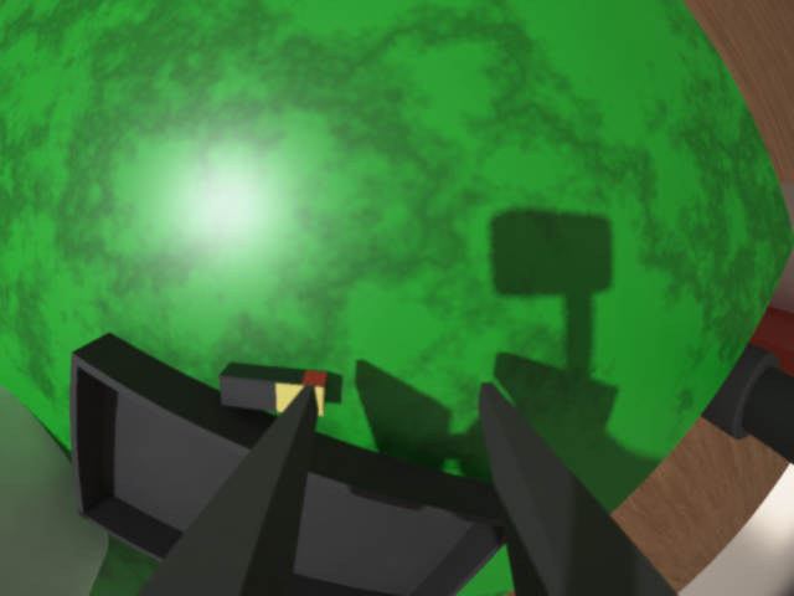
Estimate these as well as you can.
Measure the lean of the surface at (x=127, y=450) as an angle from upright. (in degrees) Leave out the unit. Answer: 90
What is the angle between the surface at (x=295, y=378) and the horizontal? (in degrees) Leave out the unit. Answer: 89
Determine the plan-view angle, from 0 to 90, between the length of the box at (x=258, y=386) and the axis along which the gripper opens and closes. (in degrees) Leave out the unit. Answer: 7
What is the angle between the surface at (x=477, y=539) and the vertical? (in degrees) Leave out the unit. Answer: 0
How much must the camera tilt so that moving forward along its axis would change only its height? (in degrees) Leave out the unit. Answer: 13
